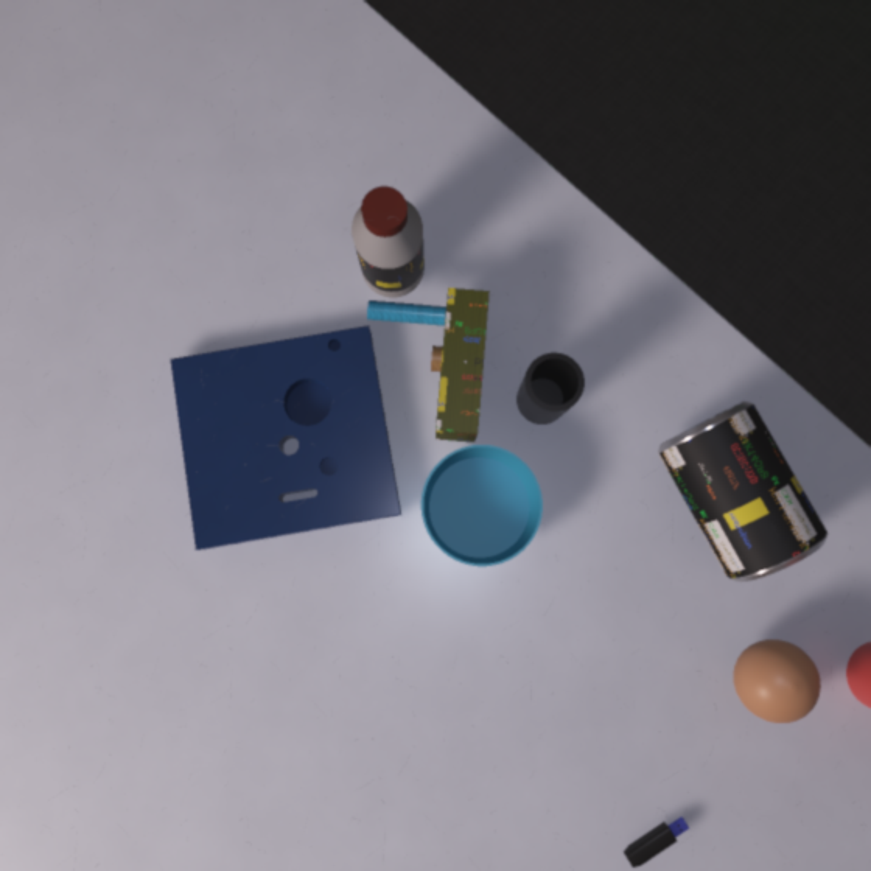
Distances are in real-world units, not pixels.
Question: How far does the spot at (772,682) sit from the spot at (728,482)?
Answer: Roughly 137 millimetres.

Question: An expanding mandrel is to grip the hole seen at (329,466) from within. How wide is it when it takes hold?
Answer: Roughly 14 millimetres.

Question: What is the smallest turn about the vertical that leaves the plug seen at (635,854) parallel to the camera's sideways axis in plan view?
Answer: Roughly 32°.

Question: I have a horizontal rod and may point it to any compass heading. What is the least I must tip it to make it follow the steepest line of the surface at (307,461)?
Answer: Roughly 0°.

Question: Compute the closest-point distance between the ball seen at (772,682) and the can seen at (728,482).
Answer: Roughly 45 millimetres.

